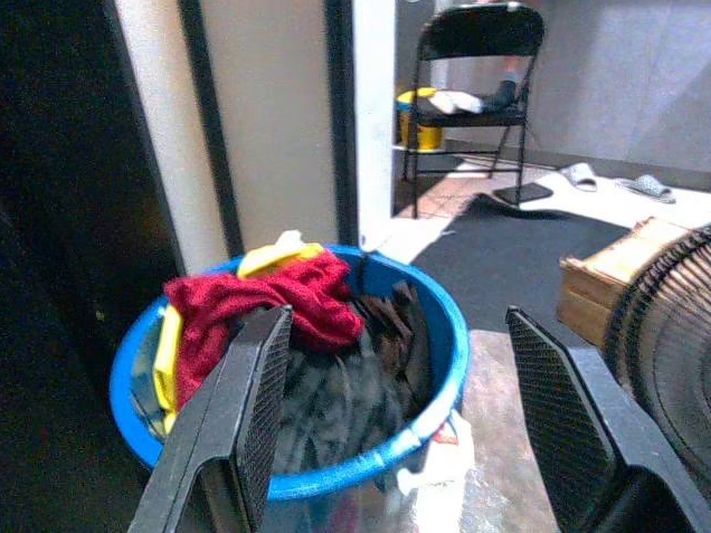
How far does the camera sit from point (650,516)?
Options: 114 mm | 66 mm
66 mm
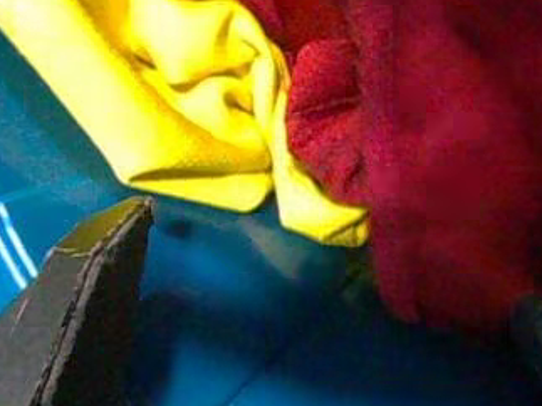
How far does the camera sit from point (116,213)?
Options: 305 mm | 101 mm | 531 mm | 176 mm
101 mm
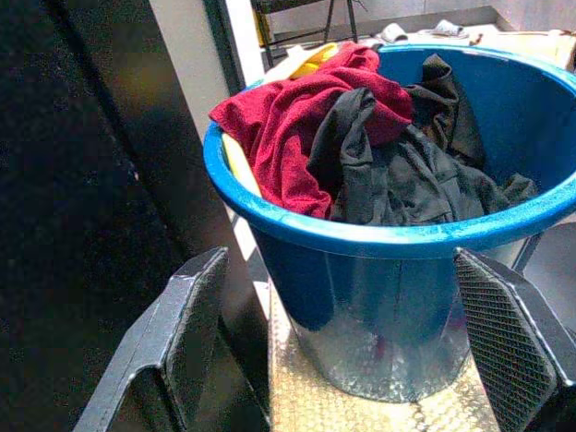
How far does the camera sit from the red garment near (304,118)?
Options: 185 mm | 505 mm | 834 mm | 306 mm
306 mm
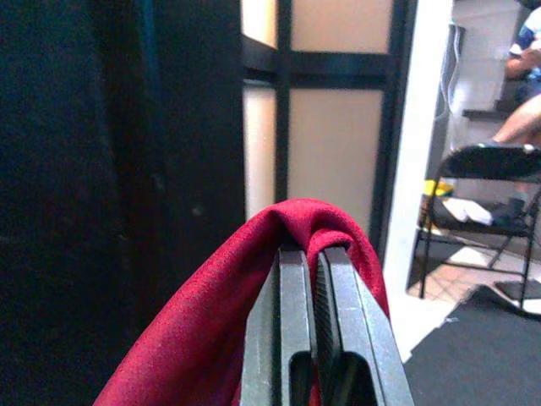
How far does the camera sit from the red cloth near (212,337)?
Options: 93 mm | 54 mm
93 mm
